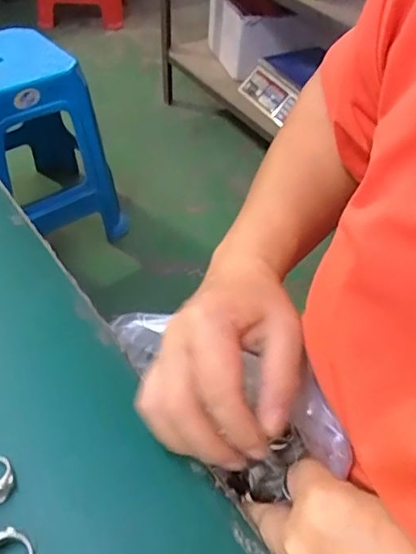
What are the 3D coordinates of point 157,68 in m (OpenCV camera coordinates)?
(-0.189, -0.780, 1.995)

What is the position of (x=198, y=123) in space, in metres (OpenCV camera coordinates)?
(-0.031, -0.519, 1.815)

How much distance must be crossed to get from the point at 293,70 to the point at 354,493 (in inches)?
57.57

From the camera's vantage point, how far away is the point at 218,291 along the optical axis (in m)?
0.304

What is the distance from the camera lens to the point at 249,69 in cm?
154.9

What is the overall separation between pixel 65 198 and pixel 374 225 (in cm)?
116.8

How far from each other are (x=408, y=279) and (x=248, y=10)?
141.6 cm

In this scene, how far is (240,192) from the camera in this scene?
1.764 m

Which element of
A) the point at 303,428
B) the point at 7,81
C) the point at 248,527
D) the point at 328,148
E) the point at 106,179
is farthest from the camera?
the point at 106,179

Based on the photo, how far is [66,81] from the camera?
1.149 meters

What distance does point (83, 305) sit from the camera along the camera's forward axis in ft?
1.273

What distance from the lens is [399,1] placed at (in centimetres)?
24.2

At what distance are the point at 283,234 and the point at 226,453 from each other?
0.140 meters

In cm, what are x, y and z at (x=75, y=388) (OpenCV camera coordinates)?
(-8.2, 6.9, 34.4)

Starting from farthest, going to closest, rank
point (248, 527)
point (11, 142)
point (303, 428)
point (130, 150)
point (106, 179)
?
point (130, 150) > point (11, 142) > point (106, 179) > point (303, 428) > point (248, 527)

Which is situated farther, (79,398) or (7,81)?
(7,81)

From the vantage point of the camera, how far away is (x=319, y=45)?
1.574 meters

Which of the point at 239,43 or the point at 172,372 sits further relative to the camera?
the point at 239,43

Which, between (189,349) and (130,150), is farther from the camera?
(130,150)

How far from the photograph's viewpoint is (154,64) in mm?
2003

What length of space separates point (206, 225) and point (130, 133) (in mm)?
437

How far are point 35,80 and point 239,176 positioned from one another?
798 millimetres

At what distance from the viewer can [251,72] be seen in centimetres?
155.3
